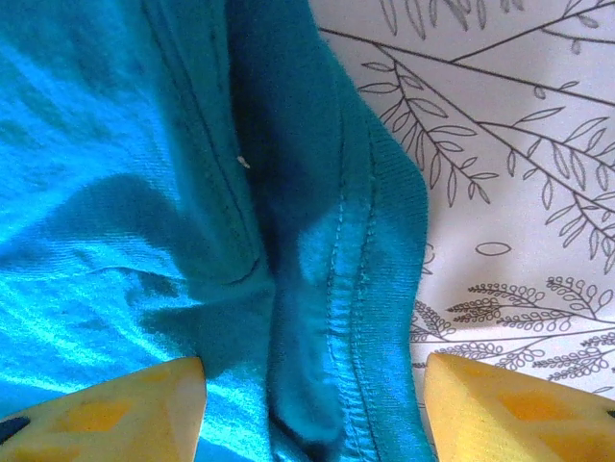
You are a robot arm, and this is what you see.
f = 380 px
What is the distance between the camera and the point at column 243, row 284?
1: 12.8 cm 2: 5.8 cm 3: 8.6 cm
3
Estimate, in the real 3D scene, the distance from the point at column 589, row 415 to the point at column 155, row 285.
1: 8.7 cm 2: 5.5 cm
1
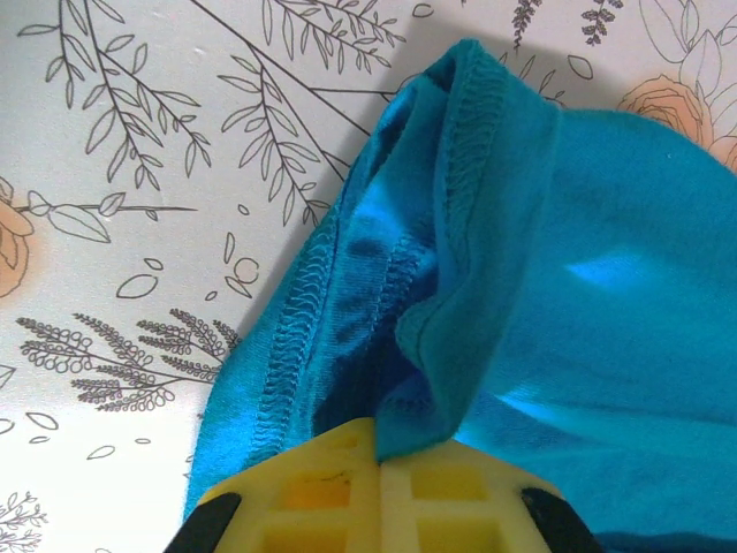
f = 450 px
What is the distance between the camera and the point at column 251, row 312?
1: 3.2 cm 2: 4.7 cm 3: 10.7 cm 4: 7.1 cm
3
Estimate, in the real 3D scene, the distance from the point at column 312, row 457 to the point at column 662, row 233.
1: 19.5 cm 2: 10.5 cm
2
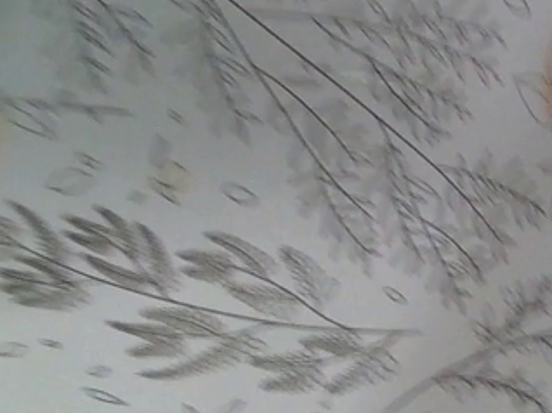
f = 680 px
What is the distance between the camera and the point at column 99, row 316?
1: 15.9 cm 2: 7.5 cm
1
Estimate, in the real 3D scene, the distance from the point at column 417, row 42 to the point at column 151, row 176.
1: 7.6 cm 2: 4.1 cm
1
